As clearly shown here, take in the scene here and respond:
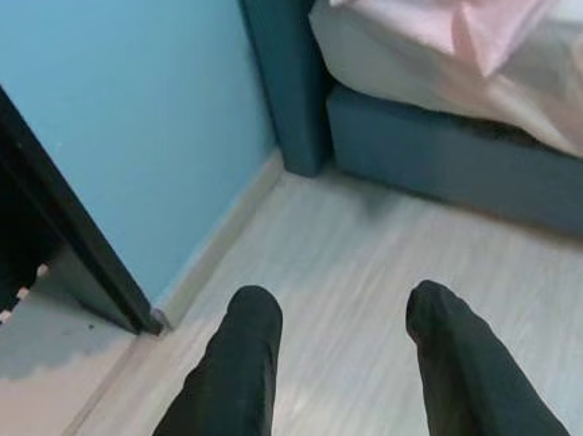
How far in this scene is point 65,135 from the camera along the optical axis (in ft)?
2.183

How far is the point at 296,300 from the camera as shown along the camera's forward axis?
95.1 cm

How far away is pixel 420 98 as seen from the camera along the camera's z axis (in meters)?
0.832

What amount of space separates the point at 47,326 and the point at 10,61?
59.8 cm

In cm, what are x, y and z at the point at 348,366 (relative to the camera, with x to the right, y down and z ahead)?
(9.0, 23.3, 86.1)

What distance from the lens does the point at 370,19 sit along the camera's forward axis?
2.438ft

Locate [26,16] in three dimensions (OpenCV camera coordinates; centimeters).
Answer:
(-27.3, -20.8, 57.4)

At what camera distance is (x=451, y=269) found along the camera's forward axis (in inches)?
36.88

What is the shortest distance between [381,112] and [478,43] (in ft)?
0.859

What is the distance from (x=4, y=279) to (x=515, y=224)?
0.912m

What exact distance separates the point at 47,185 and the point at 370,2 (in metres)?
0.467

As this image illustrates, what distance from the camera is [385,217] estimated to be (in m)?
1.030

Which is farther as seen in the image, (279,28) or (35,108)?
(279,28)

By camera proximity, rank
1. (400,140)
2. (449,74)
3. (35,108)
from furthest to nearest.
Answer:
(400,140), (449,74), (35,108)

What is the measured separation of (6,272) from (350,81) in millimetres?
683

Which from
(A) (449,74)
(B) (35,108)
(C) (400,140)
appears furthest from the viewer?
(C) (400,140)

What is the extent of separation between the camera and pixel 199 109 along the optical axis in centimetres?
84.6

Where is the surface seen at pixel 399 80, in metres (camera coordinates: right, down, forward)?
(0.161, -0.206, 0.817)

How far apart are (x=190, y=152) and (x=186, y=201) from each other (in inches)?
3.22

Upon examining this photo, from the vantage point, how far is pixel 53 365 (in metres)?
0.970

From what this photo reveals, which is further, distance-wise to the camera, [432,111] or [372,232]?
[372,232]

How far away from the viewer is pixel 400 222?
1017mm

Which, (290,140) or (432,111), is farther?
(290,140)
